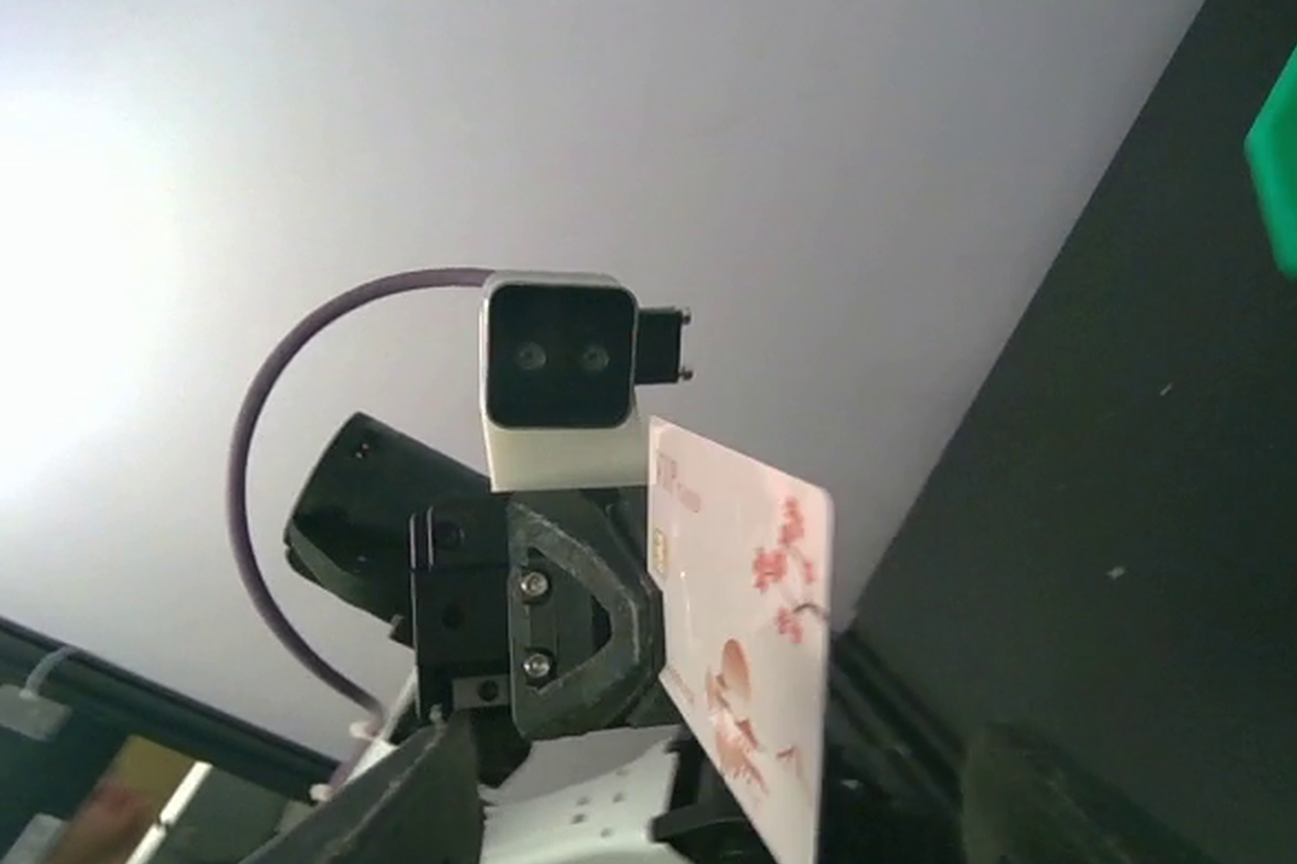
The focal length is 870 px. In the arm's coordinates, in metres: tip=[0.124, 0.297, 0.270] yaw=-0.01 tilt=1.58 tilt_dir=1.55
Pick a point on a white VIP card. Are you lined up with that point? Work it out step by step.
White VIP card: at (739, 531)
Spot straight below the gripper: below the picture
Error right in the picture ≈ 0.007 m
Error up in the picture ≈ 0.043 m
Picture right, in the arm's axes = (cos(yaw), sin(yaw)) = (cos(-0.01), sin(-0.01)) = (1.000, -0.010)
Picture up, in the arm's axes = (-sin(yaw), cos(yaw)) = (0.010, 1.000)
Move = error right × picture right + error up × picture up = 0.007 × (1.000, -0.010) + 0.043 × (0.010, 1.000) = (0.007, 0.043) m
Target = tip + move = (0.124, 0.297) + (0.007, 0.043) = (0.131, 0.340) m
Length of the move = √(0.007² + 0.043²) = 0.044 m
Lined up (within 0.02 m)? 0.044 ≥ 0.02, so no
